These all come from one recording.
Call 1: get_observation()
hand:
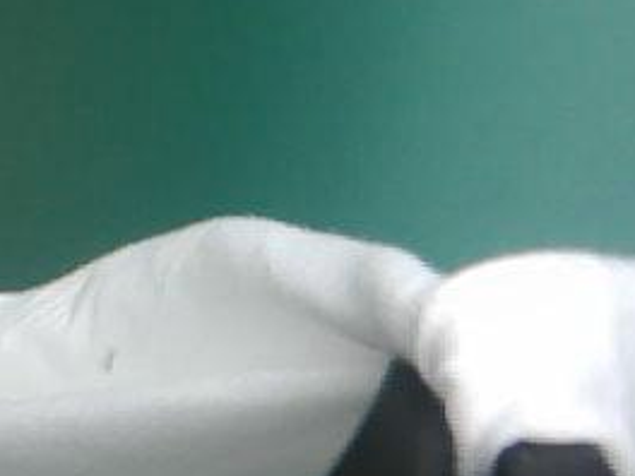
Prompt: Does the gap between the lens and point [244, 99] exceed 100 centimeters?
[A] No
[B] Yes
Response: A

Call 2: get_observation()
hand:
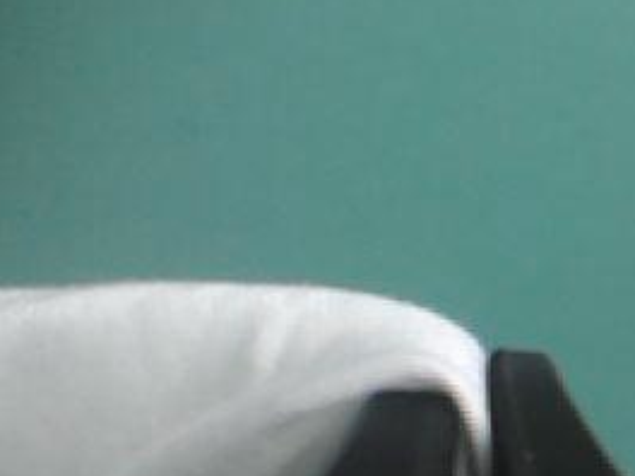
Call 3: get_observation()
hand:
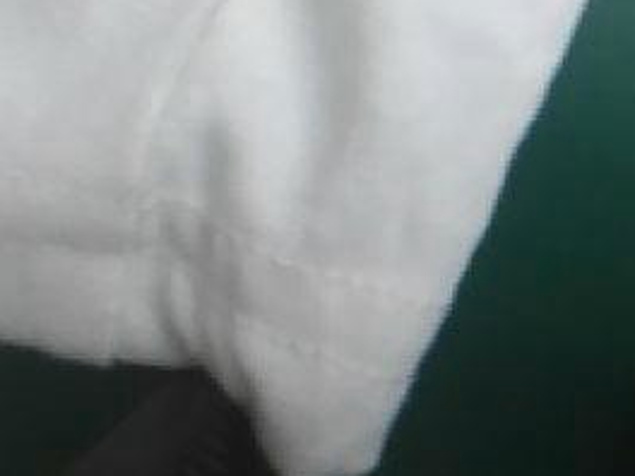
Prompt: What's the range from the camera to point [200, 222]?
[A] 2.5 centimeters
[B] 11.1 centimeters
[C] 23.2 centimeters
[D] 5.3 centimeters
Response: B

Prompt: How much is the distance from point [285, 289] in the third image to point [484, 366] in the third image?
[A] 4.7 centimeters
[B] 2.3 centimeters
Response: B

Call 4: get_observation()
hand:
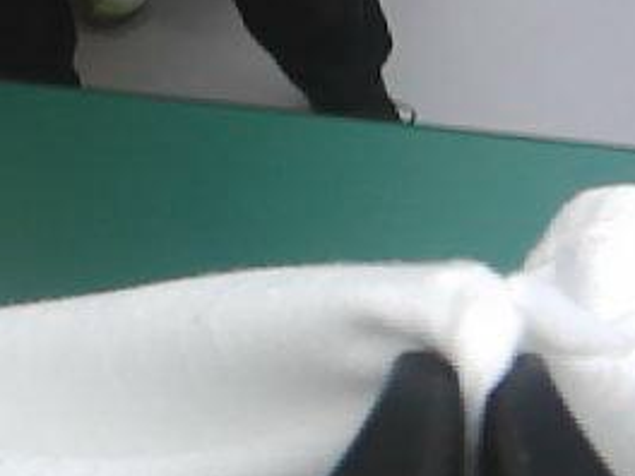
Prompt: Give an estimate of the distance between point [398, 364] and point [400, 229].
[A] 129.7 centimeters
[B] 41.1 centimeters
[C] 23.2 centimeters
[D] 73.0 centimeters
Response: B

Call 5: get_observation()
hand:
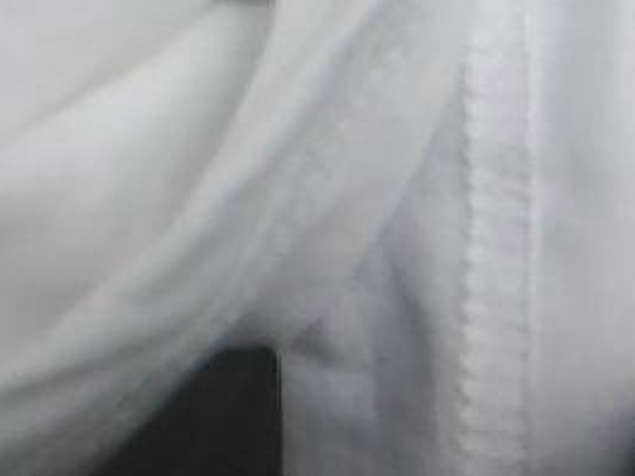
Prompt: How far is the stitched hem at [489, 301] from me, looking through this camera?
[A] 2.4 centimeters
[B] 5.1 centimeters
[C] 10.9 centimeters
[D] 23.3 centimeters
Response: C

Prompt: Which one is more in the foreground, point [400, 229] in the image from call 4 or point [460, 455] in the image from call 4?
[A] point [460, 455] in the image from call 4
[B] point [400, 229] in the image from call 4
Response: A

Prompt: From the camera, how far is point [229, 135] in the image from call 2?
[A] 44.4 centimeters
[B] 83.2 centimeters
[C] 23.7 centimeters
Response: A

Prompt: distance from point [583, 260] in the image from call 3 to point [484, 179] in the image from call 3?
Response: 1.5 centimeters

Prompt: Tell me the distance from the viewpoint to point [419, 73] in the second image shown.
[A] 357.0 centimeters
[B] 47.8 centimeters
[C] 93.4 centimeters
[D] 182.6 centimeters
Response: B

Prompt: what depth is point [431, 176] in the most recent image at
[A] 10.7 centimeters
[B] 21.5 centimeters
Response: A

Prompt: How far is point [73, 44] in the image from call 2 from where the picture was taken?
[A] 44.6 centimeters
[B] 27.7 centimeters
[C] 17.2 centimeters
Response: A

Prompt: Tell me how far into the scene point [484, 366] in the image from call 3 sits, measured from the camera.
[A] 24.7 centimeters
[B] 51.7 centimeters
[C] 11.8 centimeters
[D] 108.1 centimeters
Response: C

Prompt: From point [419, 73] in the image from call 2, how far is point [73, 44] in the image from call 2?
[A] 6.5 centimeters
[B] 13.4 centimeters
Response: B

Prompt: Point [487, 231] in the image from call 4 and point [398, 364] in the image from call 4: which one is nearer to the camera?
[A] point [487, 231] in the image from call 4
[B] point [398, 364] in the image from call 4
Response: B

